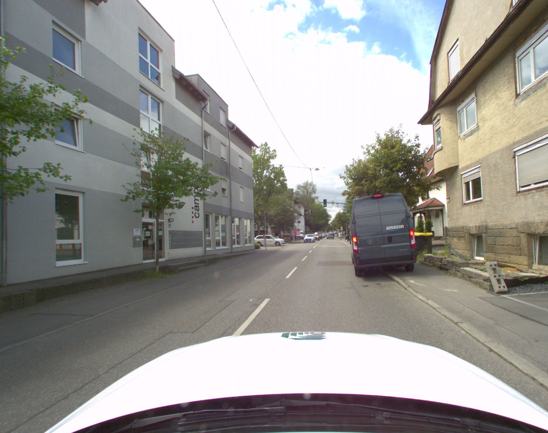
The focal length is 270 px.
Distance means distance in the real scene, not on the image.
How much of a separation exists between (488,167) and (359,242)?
21.9ft

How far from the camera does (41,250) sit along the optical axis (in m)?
9.47

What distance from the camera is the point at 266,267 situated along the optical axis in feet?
43.7

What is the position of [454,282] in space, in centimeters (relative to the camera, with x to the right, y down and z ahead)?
(488, 175, 677)

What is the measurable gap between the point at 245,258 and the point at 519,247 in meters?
14.7

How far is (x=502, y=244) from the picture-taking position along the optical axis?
9.44m

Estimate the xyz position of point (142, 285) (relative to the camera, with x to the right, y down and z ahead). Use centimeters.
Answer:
(-449, 238, 977)

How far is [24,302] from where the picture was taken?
716cm

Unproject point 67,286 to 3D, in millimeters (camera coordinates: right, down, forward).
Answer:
(-6020, 2073, 8505)

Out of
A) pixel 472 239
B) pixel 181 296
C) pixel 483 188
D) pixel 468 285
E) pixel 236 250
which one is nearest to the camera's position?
pixel 468 285

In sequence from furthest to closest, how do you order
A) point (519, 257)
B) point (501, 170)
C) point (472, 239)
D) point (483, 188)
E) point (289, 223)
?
point (289, 223) → point (472, 239) → point (483, 188) → point (501, 170) → point (519, 257)

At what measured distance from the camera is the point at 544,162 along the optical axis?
758cm

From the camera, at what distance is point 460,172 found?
1234 cm

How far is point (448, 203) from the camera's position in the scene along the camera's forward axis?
535 inches

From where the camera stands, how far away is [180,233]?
53.1 ft

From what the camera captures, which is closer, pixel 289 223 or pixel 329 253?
pixel 329 253

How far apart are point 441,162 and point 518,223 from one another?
18.5ft

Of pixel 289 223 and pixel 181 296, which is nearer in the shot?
pixel 181 296

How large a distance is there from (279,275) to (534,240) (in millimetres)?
8777

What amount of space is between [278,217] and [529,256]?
3601cm

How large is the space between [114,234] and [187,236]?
17.0 feet

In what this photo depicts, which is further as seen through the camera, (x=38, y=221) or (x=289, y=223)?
(x=289, y=223)

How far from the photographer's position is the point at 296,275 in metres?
9.93
